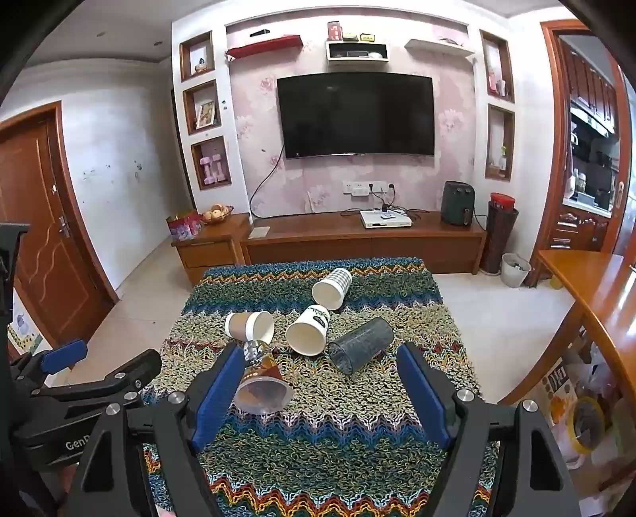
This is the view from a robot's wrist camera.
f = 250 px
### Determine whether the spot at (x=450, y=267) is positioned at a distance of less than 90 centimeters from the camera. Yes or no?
No.

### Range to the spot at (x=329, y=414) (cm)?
34.8 centimeters.

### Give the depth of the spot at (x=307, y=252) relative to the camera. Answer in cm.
About 160.5 centimeters from the camera.

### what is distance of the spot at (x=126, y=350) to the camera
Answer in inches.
Close to 49.8 inches.

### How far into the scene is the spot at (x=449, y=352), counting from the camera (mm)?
Roughly 412 millimeters from the viewpoint.

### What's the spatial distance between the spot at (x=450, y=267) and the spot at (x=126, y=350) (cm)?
My estimate is 242.0 centimeters.

